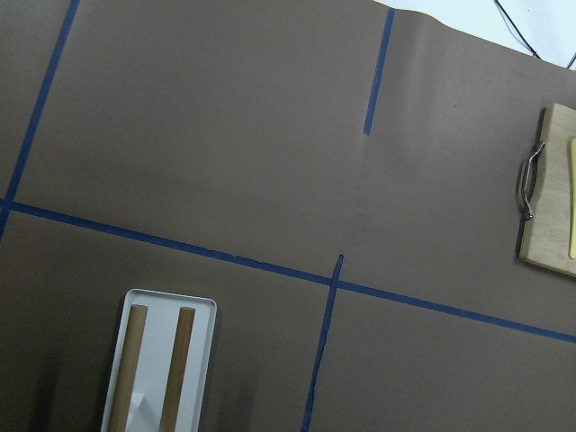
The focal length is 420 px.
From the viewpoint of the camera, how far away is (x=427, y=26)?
60.5 centimetres

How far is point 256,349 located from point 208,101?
32.0 centimetres

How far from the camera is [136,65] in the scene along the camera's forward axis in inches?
20.77

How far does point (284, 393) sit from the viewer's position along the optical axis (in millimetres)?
516

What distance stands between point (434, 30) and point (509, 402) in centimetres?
53.2

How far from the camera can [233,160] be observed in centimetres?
53.6

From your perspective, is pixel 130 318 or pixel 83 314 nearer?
pixel 130 318

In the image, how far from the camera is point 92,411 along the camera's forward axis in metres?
0.48

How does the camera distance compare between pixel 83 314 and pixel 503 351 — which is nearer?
pixel 83 314

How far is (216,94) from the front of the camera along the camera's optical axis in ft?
1.78

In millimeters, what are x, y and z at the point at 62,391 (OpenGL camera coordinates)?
(-256, -197, -473)

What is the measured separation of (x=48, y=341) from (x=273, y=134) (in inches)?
14.34

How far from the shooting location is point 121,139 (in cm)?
51.5

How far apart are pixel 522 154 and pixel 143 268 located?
54.9 cm

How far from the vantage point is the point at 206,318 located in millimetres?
508

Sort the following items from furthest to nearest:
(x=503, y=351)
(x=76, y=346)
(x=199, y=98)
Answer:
1. (x=503, y=351)
2. (x=199, y=98)
3. (x=76, y=346)

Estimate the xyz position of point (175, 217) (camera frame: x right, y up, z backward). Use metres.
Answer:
(-0.139, 0.001, -0.517)

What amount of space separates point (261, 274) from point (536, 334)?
1.300 ft

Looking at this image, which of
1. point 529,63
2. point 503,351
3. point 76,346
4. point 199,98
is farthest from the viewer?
point 529,63

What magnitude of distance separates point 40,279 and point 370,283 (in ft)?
1.31

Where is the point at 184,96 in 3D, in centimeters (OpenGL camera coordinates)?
(-13.3, 15.5, -53.4)

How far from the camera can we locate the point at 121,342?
1.595ft

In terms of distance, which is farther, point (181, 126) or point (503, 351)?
point (503, 351)
